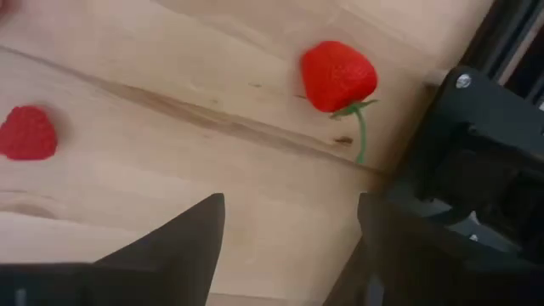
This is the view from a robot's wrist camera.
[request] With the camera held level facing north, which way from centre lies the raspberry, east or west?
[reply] west
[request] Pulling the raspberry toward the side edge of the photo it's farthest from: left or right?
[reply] right
